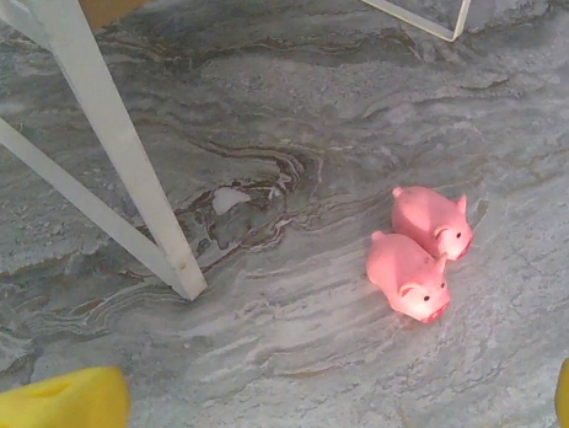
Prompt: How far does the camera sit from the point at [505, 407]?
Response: 215 mm.

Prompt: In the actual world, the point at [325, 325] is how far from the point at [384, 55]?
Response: 223 mm.

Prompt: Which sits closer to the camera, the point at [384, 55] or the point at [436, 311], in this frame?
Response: The point at [436, 311].

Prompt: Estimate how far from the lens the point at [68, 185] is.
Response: 301 mm.

